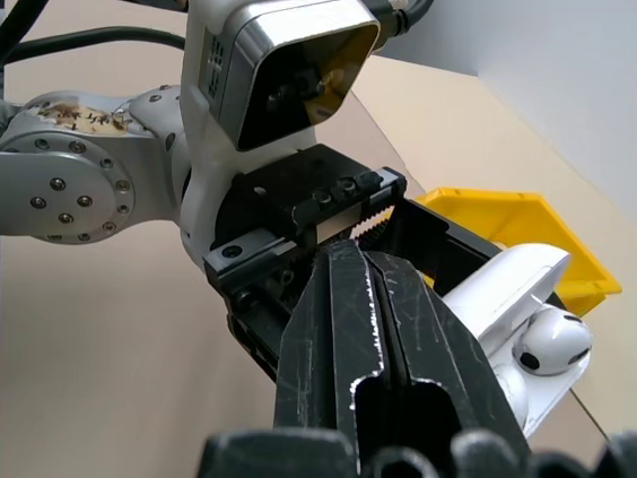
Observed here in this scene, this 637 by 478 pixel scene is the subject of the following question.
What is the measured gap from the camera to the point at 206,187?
154 mm

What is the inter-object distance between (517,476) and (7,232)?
0.712ft

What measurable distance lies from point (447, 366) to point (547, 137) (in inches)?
32.59

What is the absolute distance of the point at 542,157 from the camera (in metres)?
0.76

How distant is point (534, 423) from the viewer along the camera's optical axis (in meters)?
0.12

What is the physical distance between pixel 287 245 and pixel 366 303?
7.2cm

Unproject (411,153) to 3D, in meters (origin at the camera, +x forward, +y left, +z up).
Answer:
(0.569, -0.120, 0.110)

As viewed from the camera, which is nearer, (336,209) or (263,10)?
(263,10)

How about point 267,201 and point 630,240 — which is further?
point 630,240

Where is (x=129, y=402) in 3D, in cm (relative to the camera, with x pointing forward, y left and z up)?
(24.5, 10.3, -9.0)

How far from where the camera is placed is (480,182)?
590mm

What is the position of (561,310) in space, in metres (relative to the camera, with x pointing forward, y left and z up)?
(0.124, -0.069, -0.020)

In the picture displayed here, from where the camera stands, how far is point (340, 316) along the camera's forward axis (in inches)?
2.62

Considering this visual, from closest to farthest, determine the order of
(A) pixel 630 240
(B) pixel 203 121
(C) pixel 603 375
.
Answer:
1. (B) pixel 203 121
2. (C) pixel 603 375
3. (A) pixel 630 240

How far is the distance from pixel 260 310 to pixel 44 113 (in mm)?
133

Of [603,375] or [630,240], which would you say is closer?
[603,375]

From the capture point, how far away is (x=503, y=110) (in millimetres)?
850

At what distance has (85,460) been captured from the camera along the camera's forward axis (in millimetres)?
221

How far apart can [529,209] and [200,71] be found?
0.40 metres

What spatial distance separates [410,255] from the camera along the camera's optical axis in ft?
0.56

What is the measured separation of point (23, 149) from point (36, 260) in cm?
12.6

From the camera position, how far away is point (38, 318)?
0.844 ft

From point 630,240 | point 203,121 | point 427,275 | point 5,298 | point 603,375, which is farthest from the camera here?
point 630,240
